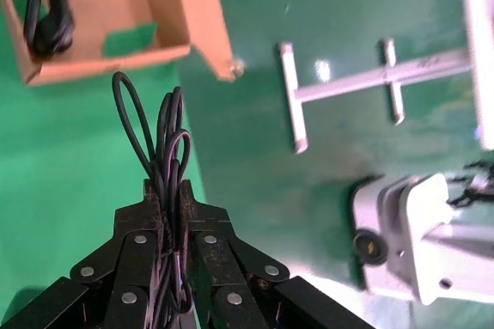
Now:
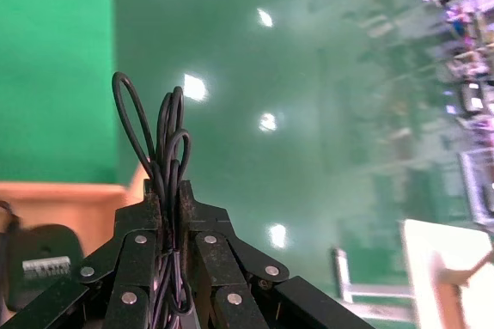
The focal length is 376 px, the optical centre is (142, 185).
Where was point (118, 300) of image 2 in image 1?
on the gripper
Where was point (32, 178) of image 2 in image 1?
out of view
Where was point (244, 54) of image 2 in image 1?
out of view
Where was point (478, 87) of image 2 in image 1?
out of view
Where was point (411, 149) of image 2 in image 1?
out of view
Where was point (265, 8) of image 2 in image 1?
out of view
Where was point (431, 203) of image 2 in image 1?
out of view
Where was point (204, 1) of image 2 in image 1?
out of view
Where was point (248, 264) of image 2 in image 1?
on the gripper
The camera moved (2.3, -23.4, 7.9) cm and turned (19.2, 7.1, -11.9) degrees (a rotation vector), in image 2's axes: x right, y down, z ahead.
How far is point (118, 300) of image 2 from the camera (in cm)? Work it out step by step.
Same point in image 1: it moves with the camera, so can't triangulate
Depth by eye ≈ 8.8 cm
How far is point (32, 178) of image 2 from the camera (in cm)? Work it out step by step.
Same point in image 1: out of view, so can't triangulate
Depth by eye ≈ 39.2 cm
